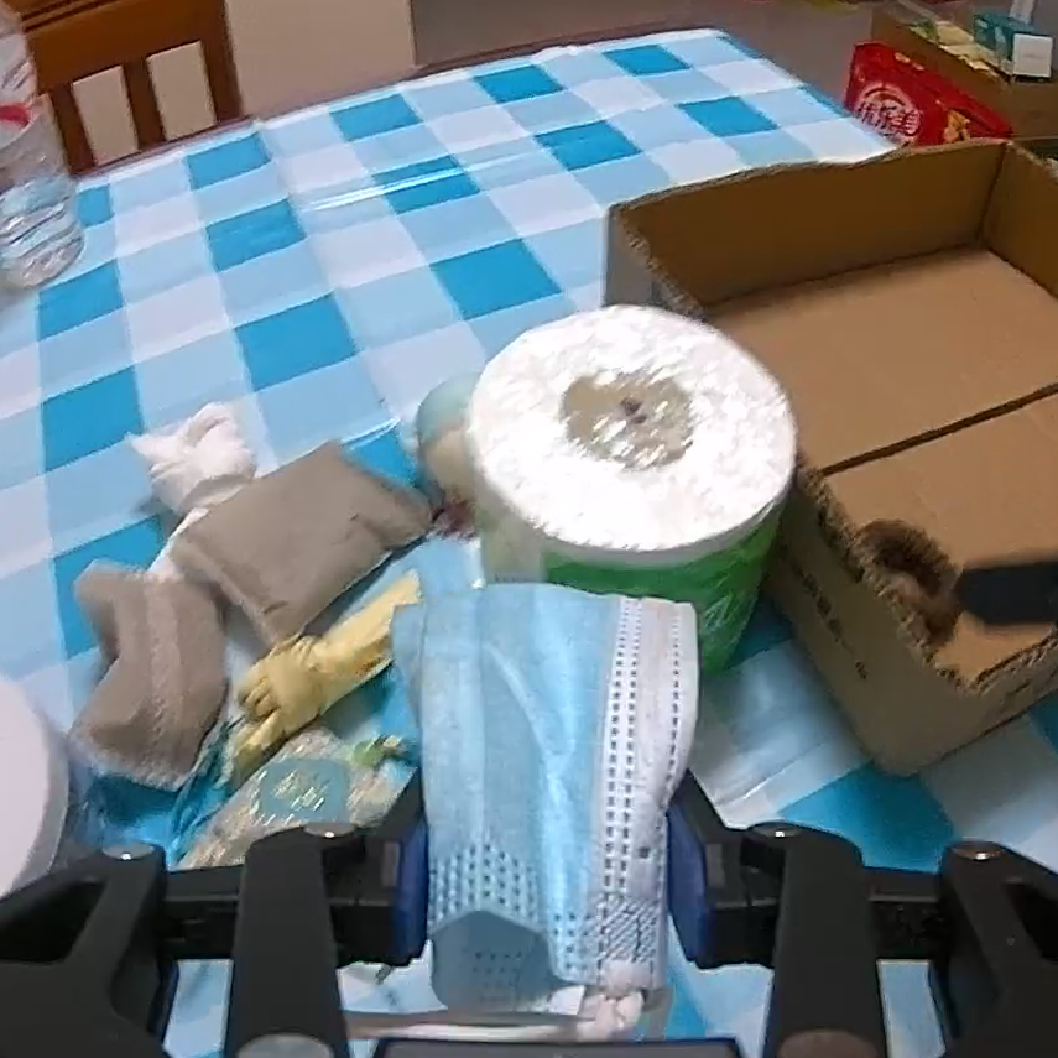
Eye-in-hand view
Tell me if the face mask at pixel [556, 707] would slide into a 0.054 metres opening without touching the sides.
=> Yes
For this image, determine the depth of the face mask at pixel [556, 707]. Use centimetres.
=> Around 12.9 centimetres
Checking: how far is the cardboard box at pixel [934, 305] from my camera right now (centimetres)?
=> Around 42.3 centimetres
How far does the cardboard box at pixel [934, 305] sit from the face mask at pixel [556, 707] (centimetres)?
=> Around 38.1 centimetres
